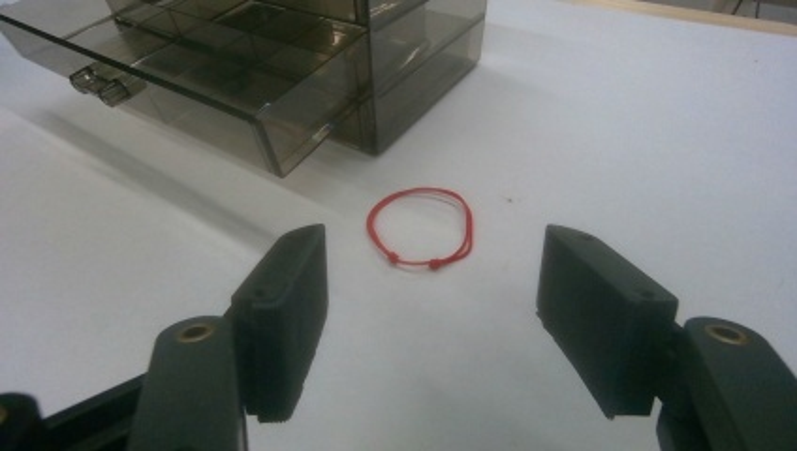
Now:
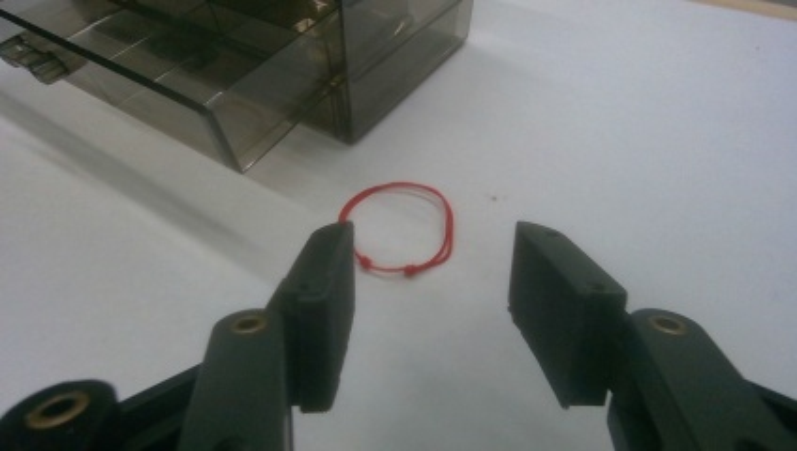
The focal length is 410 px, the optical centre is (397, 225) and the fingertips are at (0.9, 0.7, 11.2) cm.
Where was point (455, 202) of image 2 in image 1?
[473, 204]
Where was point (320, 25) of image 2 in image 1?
[349, 48]
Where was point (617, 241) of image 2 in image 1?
[628, 236]
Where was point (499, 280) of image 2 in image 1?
[518, 273]
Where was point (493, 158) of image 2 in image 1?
[507, 165]
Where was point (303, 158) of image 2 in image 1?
[332, 169]
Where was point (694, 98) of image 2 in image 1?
[697, 107]
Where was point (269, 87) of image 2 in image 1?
[306, 102]
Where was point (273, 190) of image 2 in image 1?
[305, 197]
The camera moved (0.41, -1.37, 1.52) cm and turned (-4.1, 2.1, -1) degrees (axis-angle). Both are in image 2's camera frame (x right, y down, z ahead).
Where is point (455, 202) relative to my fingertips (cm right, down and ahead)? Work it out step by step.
Match in image 1: (473, 204)
Lens distortion: small
Without the rotation = (473, 204) rotated by (4.1, -2.1, 1) degrees = (459, 176)
Disparity in y = 176 - 202 = -26 px
Pixels from centre = 176 - 225 = -49 px
Depth = (focal length * move down - pixels from centre * move ahead) / disparity = (410 * (-1.37) - (-49) * 1.52) / (-26) = (-561.7 - (-74.48)) / (-26) = -487.22 / (-26) = 18.7 cm
Right of the camera = (x - centre x) * depth / focal length = (455 - 397) * 18.7 / 410 = 2.6 cm
Down from the camera = (y - centre y) * depth / focal length = (202 - 225) * 18.7 / 410 = -1.0 cm
Offset = (right, down, depth) - fingertips = (2.6, -1.0, 18.7) - (0.9, 0.7, 11.2) = (1.7, -1.7, 7.5) cm
Is that point where the fingertips would close? no
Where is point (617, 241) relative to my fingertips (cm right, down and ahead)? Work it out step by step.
Match in image 1: (628, 236)
Lens distortion: small
Without the rotation = (628, 236) rotated by (4.1, -2.1, 1) degrees = (609, 211)
Disparity in y = 211 - 241 = -30 px
Pixels from centre = 211 - 225 = -14 px
Depth = (focal length * move down - pixels from centre * move ahead) / disparity = (410 * (-1.37) - (-14) * 1.52) / (-30) = (-561.7 - (-21.28)) / (-30) = -540.42 / (-30) = 18.0 cm
Right of the camera = (x - centre x) * depth / focal length = (617 - 397) * 18.0 / 410 = 9.7 cm
Down from the camera = (y - centre y) * depth / focal length = (241 - 225) * 18.0 / 410 = 0.7 cm
Offset = (right, down, depth) - fingertips = (9.7, 0.7, 18.0) - (0.9, 0.7, 11.2) = (8.8, 0.0, 6.8) cm
Is that point where the fingertips would close? no
